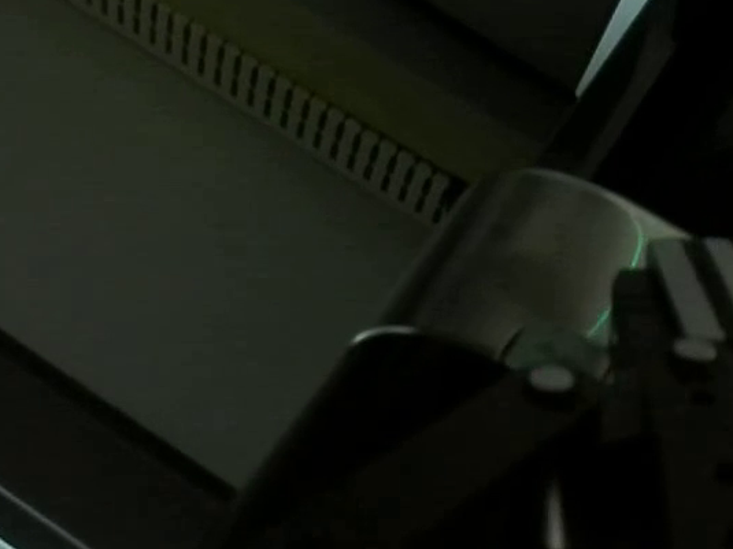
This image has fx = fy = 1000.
Next: the spot at 203,295 or the spot at 709,379, which is closer to the camera? Answer: The spot at 709,379 is nearer.
Do you think the spot at 482,312 or the spot at 185,149 is closer to the camera? Answer: Closer: the spot at 482,312
Guess how far the spot at 236,370 is from the lens. Give it in cm. No need to be exact. Answer: I'd say 62 cm.
Let me know the depth of the spot at 137,145. Give it in cm. No need to be exact. Answer: Estimated at 69 cm.
From the camera, how far is the spot at 274,70 in cm? No need to be exact. Answer: Approximately 65 cm.
Please give distance of the spot at 274,70 from the spot at 203,295. Give it in cm. No need to be exact. Answer: Best guess: 15 cm.
